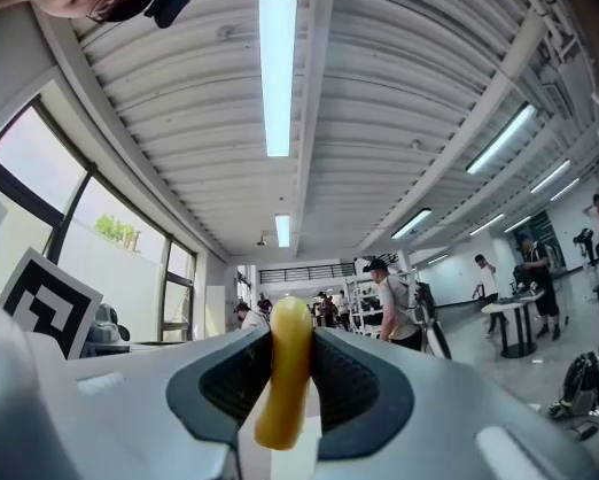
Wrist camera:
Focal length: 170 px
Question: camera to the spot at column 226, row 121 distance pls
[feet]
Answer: That's 4.1 ft.

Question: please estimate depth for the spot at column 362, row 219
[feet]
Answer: Close to 10.5 ft.

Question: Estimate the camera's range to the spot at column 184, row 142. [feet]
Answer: The spot at column 184, row 142 sits about 4.4 ft away.

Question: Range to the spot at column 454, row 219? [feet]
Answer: 9.9 ft from the camera.

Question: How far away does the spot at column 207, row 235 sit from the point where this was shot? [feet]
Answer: Maybe 9.7 ft.

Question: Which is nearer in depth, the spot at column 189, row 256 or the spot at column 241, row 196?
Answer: The spot at column 241, row 196 is closer.

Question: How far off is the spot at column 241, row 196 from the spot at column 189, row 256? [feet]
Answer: Estimated: 5.8 ft.

